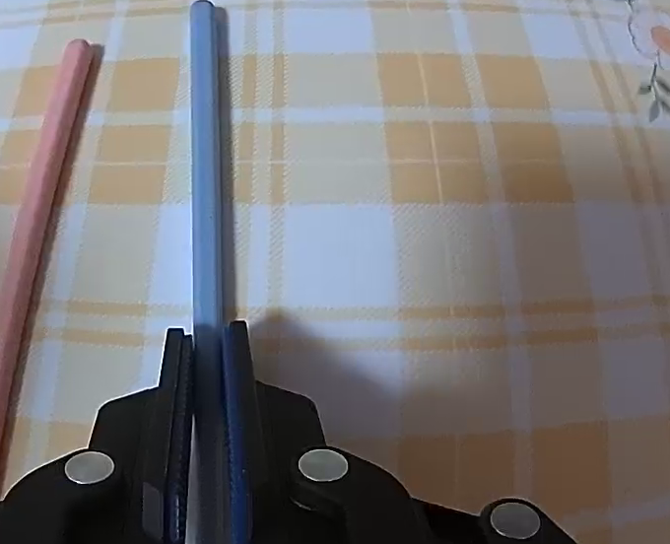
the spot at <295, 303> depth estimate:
13.7 centimeters.
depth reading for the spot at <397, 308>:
13.7 centimeters.
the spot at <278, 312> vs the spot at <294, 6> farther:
The spot at <294, 6>.
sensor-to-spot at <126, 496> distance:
7.5 centimeters.
